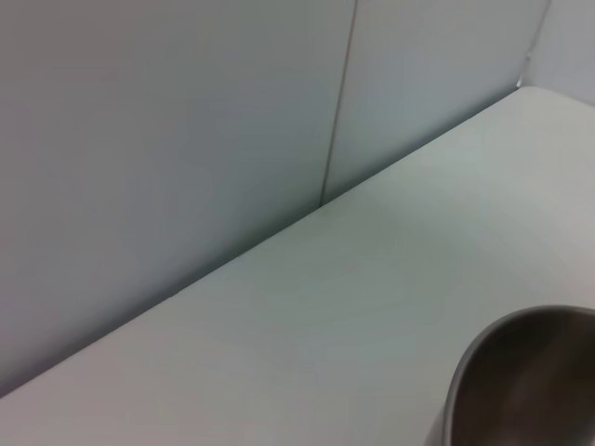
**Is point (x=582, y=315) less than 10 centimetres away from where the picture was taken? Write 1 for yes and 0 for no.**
0

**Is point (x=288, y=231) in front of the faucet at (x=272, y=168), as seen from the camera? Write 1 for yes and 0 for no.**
I don't see the faucet anywhere in the frame.

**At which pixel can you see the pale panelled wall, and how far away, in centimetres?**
(x=186, y=140), 33 centimetres

